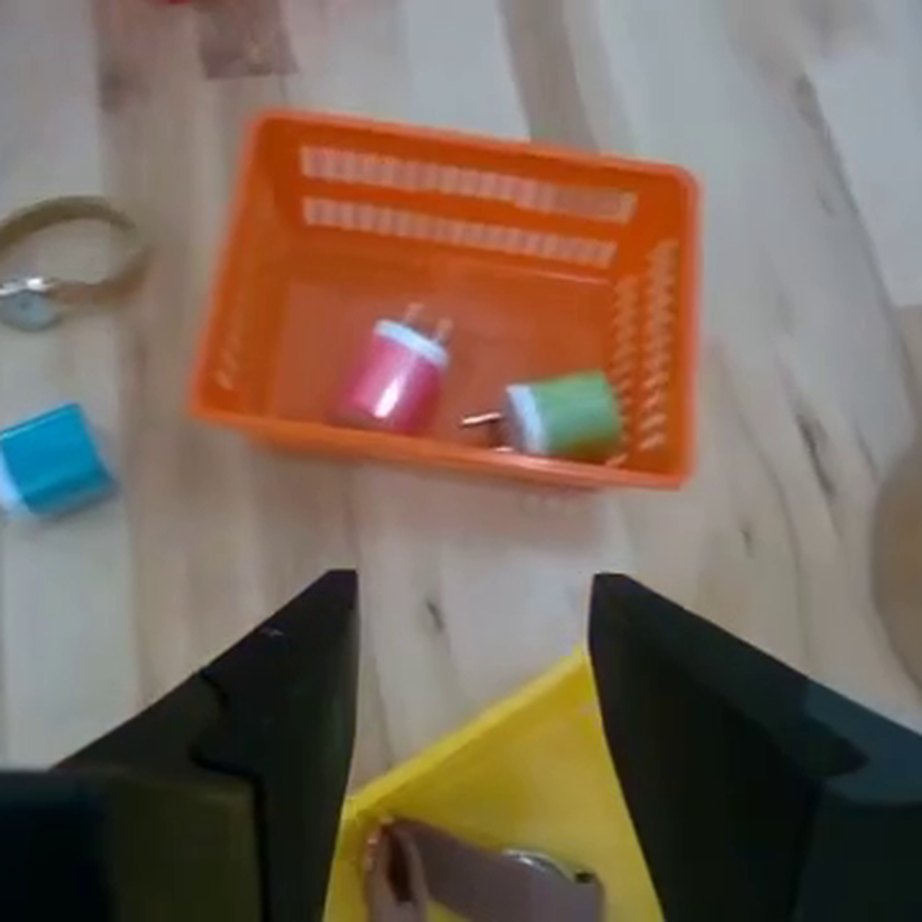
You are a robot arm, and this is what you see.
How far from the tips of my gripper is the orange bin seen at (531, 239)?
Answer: about 231 mm
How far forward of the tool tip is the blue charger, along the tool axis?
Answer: about 153 mm
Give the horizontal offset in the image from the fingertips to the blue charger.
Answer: left: 126 mm
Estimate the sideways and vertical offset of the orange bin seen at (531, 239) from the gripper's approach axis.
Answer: right: 39 mm and up: 26 mm
